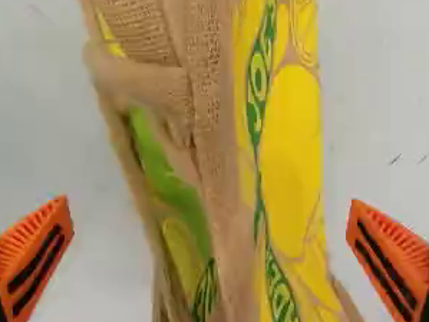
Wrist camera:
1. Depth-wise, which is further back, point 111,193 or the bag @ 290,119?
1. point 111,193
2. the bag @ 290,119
1
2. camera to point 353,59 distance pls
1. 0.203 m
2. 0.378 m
2
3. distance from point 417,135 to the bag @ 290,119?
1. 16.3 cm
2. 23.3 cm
2
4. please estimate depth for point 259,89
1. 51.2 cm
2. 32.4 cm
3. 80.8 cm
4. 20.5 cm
4
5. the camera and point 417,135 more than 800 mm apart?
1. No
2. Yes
1
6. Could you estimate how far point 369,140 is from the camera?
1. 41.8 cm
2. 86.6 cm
1
